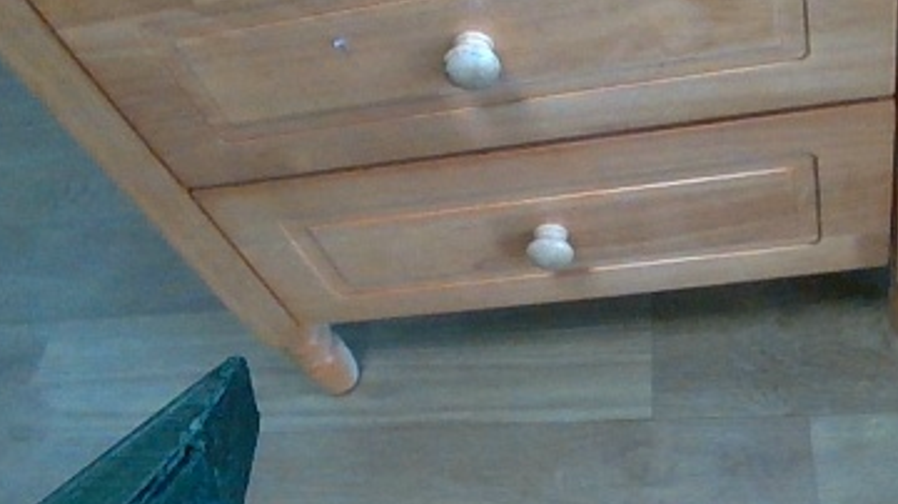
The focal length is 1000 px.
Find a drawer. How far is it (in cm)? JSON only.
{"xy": [784, 195], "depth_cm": 52.3}
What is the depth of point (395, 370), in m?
0.73
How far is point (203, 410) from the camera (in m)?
0.09
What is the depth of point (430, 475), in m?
0.67
